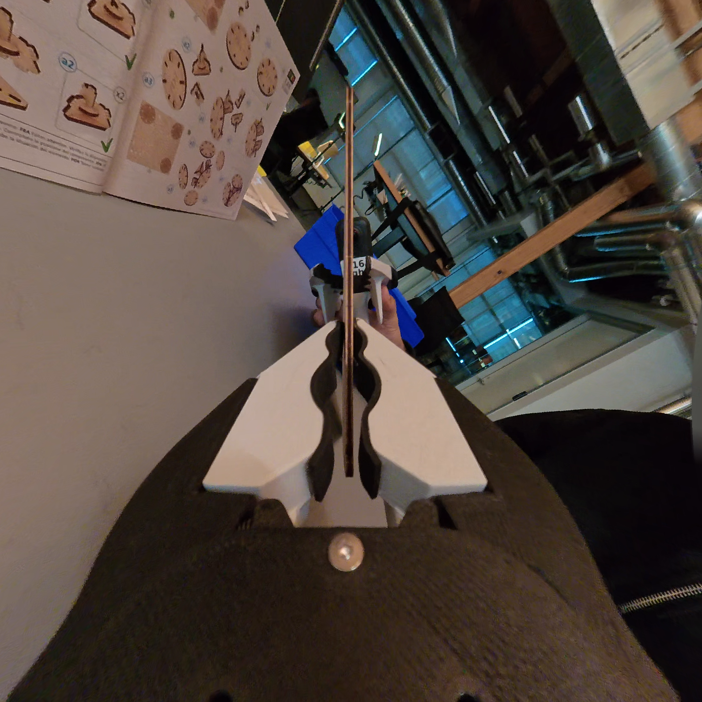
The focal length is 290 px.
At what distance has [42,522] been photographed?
0.091 meters

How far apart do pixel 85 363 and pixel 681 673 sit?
42.1 centimetres

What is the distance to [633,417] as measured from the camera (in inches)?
14.40

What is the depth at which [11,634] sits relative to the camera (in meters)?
0.076

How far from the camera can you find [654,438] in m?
0.327

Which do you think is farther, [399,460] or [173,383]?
[173,383]

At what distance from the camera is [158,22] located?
16.9 centimetres

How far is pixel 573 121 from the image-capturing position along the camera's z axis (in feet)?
10.280

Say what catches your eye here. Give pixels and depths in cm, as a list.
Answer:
- blue bin [319,243]: 52.0 cm
- open instruction booklet [152,114]: 19.5 cm
- thin laser-cut plywood sheet [349,190]: 14.1 cm
- grey table [114,342]: 14.5 cm

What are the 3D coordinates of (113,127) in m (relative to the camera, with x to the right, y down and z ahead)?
(-0.144, -0.135, 0.178)

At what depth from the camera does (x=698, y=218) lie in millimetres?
1864

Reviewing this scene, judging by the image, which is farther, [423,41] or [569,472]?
[423,41]

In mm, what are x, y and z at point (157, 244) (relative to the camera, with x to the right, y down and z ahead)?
(-142, -78, 216)

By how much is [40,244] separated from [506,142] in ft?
16.318

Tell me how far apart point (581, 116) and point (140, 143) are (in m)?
3.303

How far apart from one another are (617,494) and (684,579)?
2.86 inches

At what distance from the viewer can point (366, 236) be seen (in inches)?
14.82

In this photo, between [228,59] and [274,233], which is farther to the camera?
[274,233]
